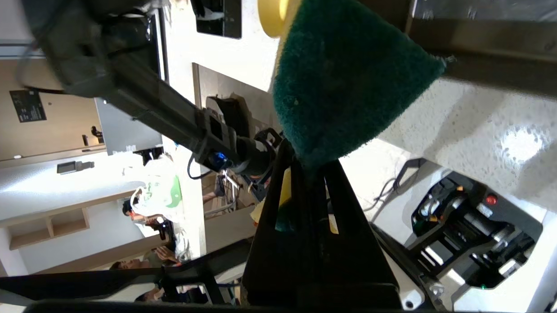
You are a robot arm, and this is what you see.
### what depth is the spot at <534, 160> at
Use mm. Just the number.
278

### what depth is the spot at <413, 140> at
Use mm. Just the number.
382

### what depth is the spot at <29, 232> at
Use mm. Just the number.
4080

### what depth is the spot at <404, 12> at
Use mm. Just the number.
553

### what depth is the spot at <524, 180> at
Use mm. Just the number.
288

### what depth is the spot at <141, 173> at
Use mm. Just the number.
1621

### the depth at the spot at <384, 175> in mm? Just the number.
1270

